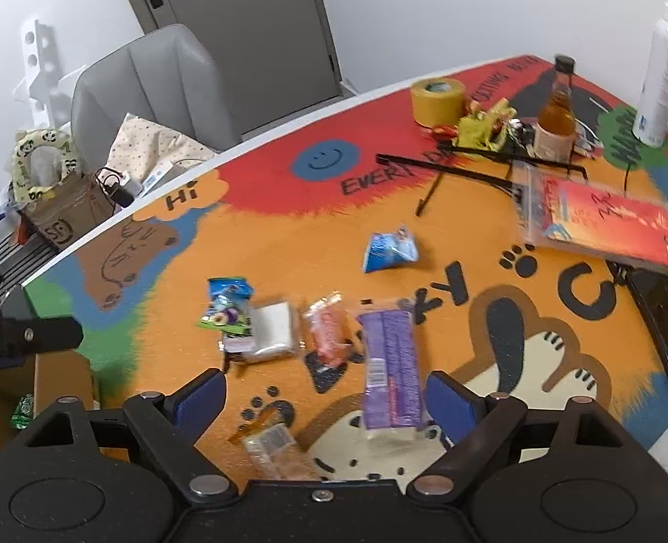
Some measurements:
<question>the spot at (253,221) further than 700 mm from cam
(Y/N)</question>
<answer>N</answer>
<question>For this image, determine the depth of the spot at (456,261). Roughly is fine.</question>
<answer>~371 mm</answer>
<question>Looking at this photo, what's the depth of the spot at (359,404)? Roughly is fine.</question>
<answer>~306 mm</answer>
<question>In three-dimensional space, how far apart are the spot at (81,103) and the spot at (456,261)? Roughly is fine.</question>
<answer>~1082 mm</answer>
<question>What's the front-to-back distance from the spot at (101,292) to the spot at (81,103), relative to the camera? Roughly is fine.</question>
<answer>~388 mm</answer>
